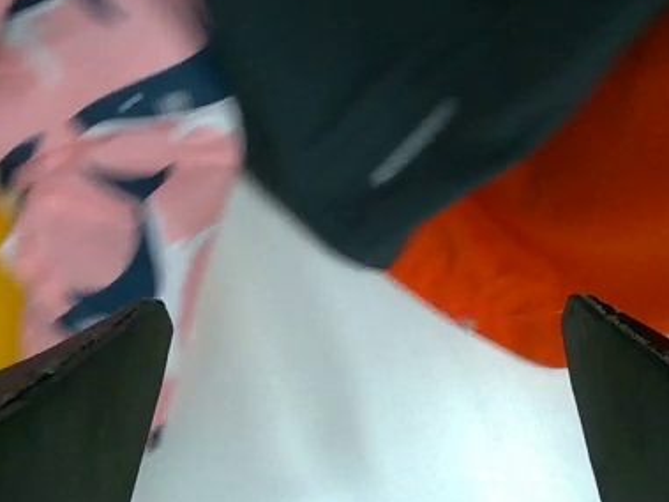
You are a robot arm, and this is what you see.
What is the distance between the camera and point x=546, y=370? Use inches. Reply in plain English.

In camera coordinates, point x=546, y=370 has a depth of 16.0 inches.

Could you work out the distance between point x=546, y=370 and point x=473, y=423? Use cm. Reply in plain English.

The distance from point x=546, y=370 to point x=473, y=423 is 5.6 centimetres.

